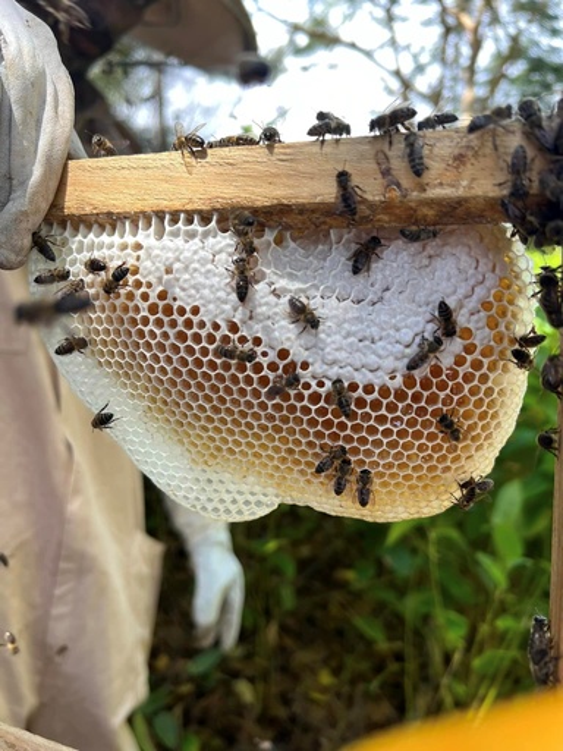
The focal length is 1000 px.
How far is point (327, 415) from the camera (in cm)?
45.9
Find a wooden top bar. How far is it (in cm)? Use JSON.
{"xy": [307, 179], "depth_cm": 41.8}
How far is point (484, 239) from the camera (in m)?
0.434
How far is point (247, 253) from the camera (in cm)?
44.2
